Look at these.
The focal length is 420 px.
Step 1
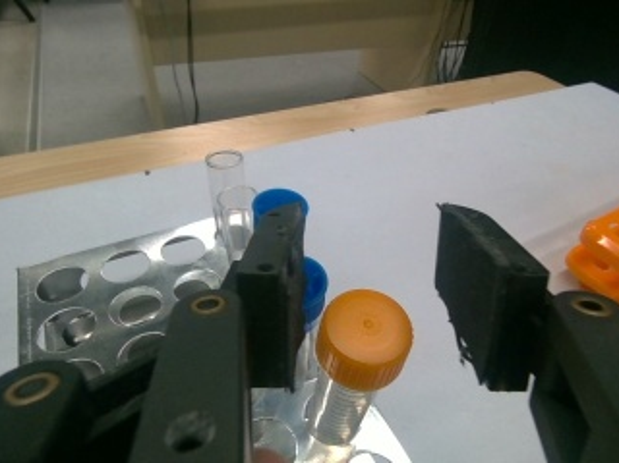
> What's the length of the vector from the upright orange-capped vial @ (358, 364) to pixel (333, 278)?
approx. 7.5 inches
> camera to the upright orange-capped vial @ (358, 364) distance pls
approx. 3.3 inches
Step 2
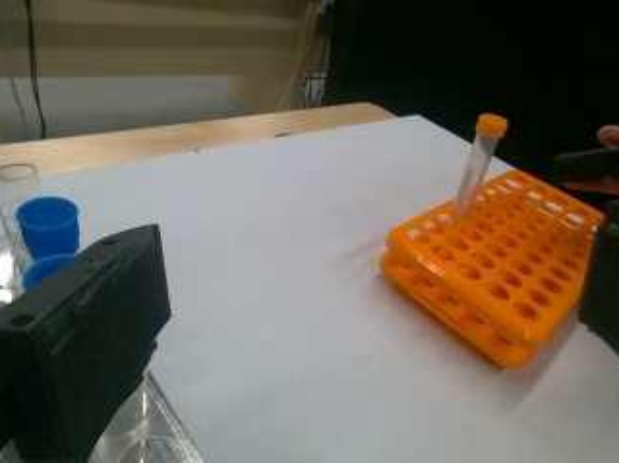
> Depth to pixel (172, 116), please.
approx. 80.4 inches
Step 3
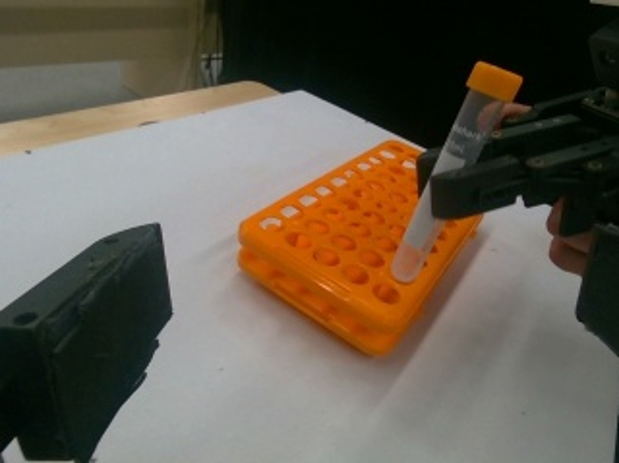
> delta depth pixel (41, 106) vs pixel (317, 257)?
approx. 62.2 inches
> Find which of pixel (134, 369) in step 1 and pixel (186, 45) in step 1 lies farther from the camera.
pixel (186, 45) in step 1
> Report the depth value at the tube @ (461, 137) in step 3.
approx. 7.2 inches
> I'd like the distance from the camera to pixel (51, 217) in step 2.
approx. 5.5 inches
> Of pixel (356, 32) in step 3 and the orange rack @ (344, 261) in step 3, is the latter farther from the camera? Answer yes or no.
no
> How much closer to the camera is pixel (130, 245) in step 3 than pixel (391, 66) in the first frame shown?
76.1 inches
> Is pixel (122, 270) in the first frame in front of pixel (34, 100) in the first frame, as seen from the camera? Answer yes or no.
yes
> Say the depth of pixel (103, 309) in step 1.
approx. 6.3 inches
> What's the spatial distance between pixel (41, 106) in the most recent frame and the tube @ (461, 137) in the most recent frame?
approx. 83.9 inches
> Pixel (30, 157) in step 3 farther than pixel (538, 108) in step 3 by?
approx. 5.9 inches
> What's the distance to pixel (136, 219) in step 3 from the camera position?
approx. 13.4 inches
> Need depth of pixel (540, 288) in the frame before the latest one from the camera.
approx. 11.3 inches
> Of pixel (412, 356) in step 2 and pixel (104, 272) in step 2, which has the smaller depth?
pixel (104, 272) in step 2
